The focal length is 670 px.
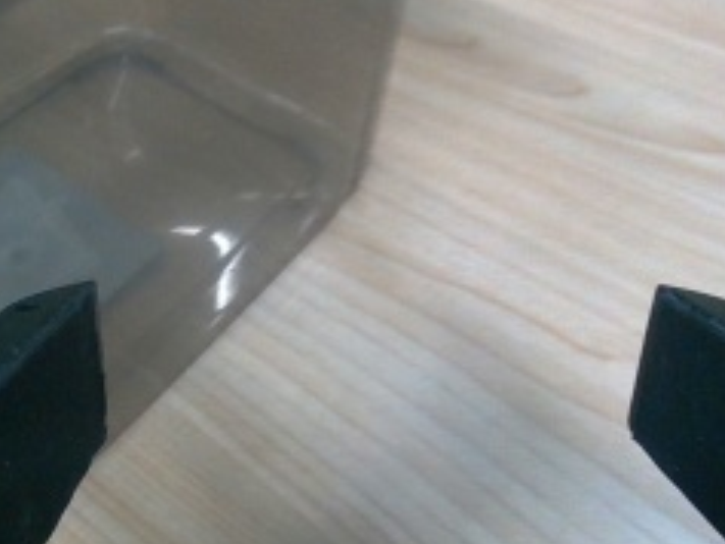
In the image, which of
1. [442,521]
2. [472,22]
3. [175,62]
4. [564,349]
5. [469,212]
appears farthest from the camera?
[472,22]

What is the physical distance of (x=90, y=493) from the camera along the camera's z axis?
15.0cm

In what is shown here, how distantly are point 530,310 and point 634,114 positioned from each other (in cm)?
9.1

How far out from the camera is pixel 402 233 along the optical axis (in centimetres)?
19.9

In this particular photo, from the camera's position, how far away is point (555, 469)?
16.1cm

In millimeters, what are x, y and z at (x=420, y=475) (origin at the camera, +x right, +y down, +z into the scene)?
(13, 48, 158)

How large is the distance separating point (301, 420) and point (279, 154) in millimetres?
92

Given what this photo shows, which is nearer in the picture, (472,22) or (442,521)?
(442,521)

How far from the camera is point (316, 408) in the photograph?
0.166 meters

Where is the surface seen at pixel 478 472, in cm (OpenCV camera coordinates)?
(2.7, 4.7, 15.9)

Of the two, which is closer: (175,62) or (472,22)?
(175,62)

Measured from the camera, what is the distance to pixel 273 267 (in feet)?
0.623

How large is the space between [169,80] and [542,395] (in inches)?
6.36

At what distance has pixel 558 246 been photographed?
19.9 centimetres

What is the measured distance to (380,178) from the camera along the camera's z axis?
0.693ft

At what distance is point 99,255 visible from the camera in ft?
0.619

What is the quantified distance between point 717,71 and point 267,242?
17.4 cm

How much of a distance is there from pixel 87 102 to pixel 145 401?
0.116m

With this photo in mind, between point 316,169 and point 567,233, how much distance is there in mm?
78

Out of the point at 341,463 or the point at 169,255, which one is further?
the point at 169,255

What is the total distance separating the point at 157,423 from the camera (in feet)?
0.528

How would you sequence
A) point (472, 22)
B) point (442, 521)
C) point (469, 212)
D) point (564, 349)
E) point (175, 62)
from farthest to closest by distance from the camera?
1. point (472, 22)
2. point (175, 62)
3. point (469, 212)
4. point (564, 349)
5. point (442, 521)

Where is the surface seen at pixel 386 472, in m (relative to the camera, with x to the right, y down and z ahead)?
(0.005, 0.048, 0.158)
